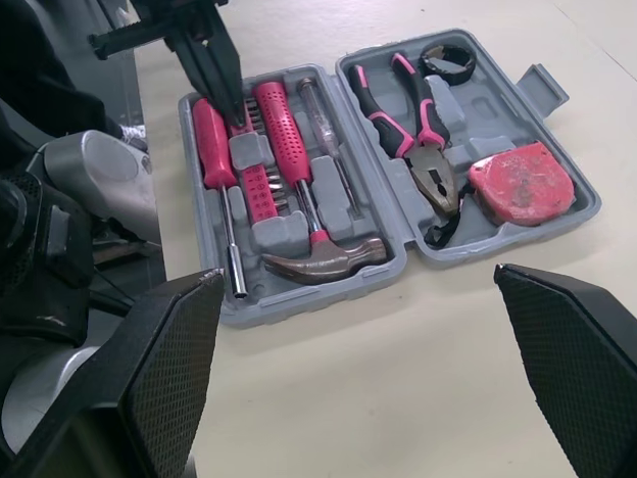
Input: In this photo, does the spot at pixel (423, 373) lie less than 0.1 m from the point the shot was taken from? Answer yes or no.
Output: No
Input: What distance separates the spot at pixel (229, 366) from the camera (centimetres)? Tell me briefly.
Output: The camera sees the spot at pixel (229, 366) at a depth of 23 cm.
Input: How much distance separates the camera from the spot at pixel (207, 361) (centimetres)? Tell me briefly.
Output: Looking through the camera, the spot at pixel (207, 361) is about 9 cm away.
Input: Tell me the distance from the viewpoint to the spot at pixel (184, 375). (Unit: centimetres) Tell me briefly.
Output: The spot at pixel (184, 375) sits 7 cm from the camera.
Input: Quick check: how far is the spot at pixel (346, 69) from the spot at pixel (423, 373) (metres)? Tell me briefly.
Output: Going straight from the spot at pixel (346, 69) to the spot at pixel (423, 373) covers 0.25 m.
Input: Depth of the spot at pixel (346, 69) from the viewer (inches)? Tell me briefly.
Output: The camera is separated from the spot at pixel (346, 69) by 13 in.
